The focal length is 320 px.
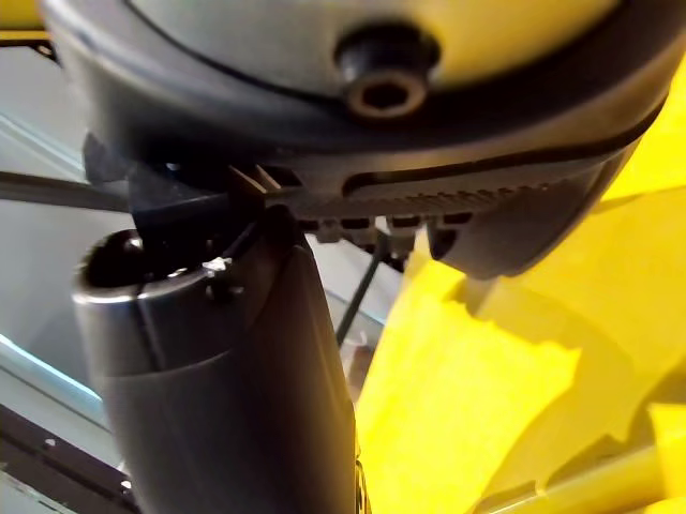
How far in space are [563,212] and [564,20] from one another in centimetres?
6.0

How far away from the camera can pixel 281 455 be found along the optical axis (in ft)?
0.20

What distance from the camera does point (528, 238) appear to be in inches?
4.11

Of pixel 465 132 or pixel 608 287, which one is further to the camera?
pixel 608 287

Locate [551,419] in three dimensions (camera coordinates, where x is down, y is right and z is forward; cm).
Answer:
(6.1, 7.8, 12.6)

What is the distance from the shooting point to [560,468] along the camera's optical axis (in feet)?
0.34

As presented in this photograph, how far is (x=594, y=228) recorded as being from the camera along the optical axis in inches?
6.09

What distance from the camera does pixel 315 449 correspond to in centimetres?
6.8

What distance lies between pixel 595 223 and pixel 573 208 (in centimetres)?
8.1

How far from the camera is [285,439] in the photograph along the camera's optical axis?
62 mm

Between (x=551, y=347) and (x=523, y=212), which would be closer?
(x=523, y=212)

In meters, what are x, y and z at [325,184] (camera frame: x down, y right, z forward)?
(-0.017, -0.005, 0.071)

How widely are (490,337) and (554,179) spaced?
0.12 meters

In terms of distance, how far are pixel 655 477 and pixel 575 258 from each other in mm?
98

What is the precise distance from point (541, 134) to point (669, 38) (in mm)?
23

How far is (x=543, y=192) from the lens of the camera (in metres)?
0.09

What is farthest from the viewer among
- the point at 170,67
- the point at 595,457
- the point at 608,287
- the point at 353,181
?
the point at 608,287

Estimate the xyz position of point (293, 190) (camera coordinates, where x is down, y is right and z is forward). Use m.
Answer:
(-0.016, -0.013, 0.073)

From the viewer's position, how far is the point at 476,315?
193 millimetres

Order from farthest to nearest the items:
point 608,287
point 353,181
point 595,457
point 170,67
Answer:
1. point 608,287
2. point 595,457
3. point 353,181
4. point 170,67

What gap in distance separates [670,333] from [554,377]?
0.04m

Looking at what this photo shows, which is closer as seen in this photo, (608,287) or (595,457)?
(595,457)

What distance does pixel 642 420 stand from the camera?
98 millimetres
